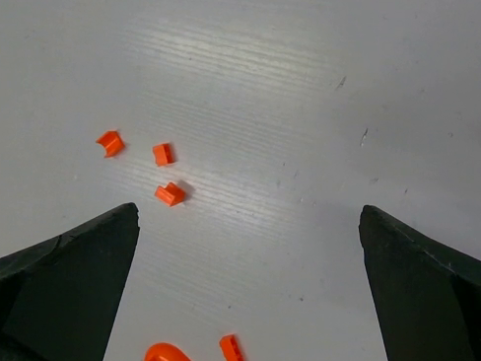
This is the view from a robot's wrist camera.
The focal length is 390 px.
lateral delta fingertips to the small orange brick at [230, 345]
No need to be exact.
18 mm left
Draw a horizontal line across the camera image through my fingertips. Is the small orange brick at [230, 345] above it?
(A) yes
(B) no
B
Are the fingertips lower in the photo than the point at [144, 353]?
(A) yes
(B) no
B
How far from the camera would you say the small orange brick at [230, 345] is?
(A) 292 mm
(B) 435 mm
A
